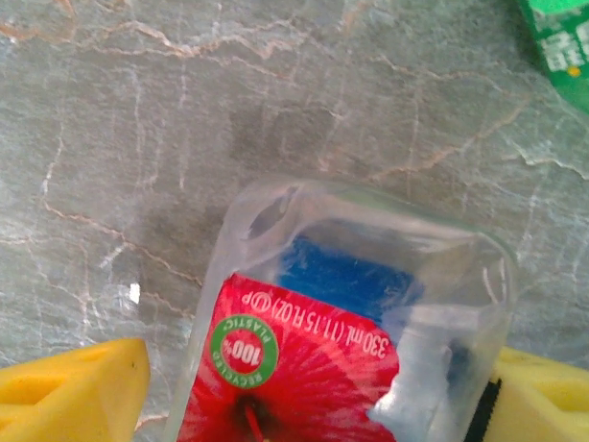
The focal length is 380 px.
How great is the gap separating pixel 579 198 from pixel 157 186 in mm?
126

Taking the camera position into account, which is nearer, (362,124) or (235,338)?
(235,338)

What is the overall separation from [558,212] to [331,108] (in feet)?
0.25

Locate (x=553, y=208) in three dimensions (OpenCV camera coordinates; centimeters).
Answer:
(7.9, -0.4, 11.5)

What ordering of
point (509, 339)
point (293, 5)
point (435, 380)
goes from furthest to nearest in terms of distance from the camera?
1. point (509, 339)
2. point (293, 5)
3. point (435, 380)

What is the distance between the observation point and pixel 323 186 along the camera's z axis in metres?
0.11

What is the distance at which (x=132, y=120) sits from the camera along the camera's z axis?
0.10 metres

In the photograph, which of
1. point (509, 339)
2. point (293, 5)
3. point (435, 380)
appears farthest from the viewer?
point (509, 339)

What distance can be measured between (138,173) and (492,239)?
107mm

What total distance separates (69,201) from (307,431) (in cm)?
9.0

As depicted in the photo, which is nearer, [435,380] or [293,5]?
[435,380]

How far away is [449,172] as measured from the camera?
11.1 cm

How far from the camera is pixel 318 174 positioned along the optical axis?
110mm

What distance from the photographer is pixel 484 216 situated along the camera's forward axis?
115 mm

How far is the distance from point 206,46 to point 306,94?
0.03 metres

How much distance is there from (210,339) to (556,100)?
114 mm

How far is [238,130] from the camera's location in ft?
0.35

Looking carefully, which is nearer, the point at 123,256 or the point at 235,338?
the point at 235,338

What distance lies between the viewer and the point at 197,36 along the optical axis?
0.10 m

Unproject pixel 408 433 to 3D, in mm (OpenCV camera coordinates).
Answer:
(22, 40, 71)

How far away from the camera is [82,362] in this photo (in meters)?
0.08

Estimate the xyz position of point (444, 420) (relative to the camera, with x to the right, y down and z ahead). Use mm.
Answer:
(29, 38, 73)

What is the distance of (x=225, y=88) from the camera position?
0.10 m
